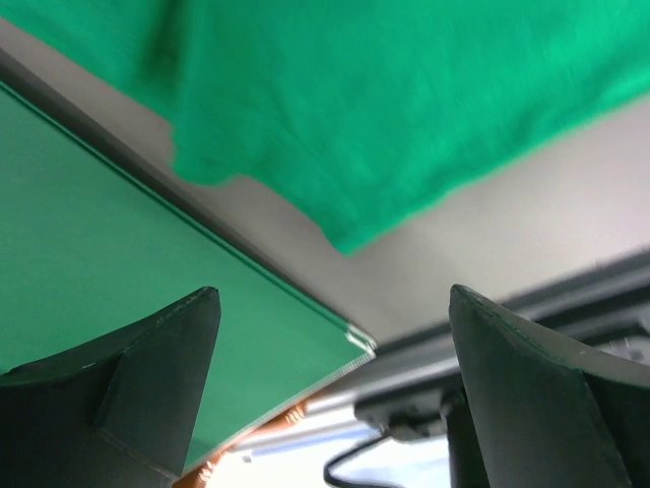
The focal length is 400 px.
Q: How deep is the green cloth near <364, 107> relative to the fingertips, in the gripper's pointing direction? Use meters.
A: 0.046 meters
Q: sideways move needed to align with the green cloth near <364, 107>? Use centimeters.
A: Right: 1.1 centimeters
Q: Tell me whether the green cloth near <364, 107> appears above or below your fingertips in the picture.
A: Above
